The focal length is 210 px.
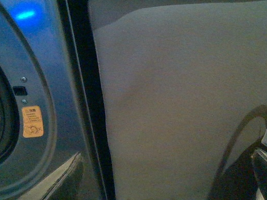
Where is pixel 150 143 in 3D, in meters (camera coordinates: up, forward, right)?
(-0.080, 0.366, 0.032)

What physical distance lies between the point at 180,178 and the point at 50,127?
0.263 m

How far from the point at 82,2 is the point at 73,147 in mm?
227

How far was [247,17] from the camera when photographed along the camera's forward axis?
0.254 metres

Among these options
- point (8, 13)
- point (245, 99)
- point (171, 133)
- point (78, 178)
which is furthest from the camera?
point (171, 133)

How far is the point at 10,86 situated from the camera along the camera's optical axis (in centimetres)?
32.1

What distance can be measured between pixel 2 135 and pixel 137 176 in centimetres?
25.6

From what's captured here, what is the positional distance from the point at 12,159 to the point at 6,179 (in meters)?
0.062

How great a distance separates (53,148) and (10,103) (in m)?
0.099

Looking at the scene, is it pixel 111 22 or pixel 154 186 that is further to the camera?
pixel 154 186

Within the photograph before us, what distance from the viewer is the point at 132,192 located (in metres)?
0.438

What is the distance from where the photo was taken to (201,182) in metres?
0.400

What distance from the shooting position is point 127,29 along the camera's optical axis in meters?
0.277

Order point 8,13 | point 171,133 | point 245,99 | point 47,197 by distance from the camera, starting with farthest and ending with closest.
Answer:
point 171,133
point 245,99
point 8,13
point 47,197

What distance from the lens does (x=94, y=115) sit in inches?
14.09

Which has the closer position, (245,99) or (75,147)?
(245,99)

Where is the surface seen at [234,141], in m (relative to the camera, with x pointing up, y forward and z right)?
(-0.072, 0.343, 0.175)

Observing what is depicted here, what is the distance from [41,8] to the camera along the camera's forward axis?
25.5 cm

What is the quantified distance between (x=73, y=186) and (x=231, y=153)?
0.341m

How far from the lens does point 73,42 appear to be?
0.290 meters

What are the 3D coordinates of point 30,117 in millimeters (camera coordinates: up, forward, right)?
(-29, 339, -166)

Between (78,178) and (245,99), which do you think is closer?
(78,178)

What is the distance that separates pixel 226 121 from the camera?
32.6 cm
